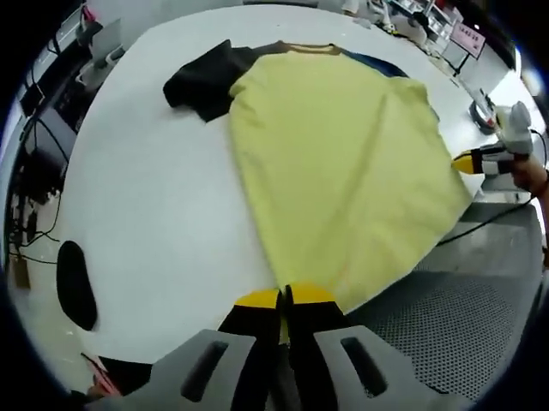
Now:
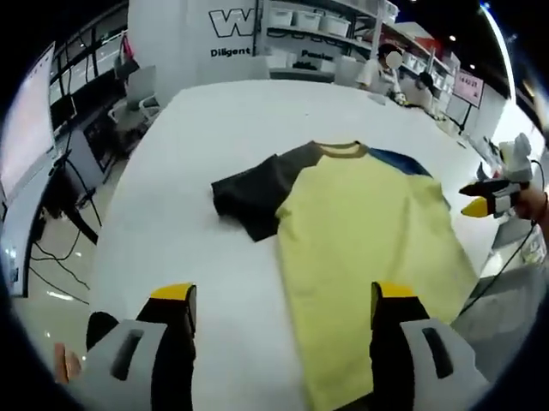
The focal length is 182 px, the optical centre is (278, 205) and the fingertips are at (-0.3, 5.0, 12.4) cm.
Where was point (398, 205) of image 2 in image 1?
[374, 99]
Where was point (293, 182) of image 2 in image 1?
[251, 64]
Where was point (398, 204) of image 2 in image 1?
[374, 98]
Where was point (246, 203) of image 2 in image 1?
[198, 81]
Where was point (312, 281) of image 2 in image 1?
[268, 151]
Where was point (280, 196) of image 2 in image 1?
[234, 74]
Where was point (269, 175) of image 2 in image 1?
[224, 56]
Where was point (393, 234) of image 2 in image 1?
[366, 124]
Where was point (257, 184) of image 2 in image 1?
[210, 64]
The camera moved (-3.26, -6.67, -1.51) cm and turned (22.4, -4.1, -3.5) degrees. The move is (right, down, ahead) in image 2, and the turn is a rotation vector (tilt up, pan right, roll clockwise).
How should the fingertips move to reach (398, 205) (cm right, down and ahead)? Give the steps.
Same point in image 1: (374, 99)
Lens distortion: too large to triangulate
Depth ≈ 26.7 cm
Right of the camera ≈ 20.8 cm
Down from the camera ≈ 0.0 cm
From the fingertips = (right, down, depth) - fingertips = (20.8, 0.0, 26.7) - (-0.3, 5.0, 12.4) = (21.1, -5.0, 14.3) cm
Between the fingers? no
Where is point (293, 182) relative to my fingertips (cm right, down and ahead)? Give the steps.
Same point in image 1: (251, 64)
Lens distortion: too large to triangulate
Depth ≈ 25.6 cm
Right of the camera = (x - centre x) · depth / focal length = (293 - 278) · 25.6 / 182 = 2.1 cm
Down from the camera = (y - centre y) · depth / focal length = (182 - 205) · 25.6 / 182 = -3.2 cm
From the fingertips = (right, down, depth) - fingertips = (2.1, -3.2, 25.6) - (-0.3, 5.0, 12.4) = (2.4, -8.2, 13.2) cm
Between the fingers? no
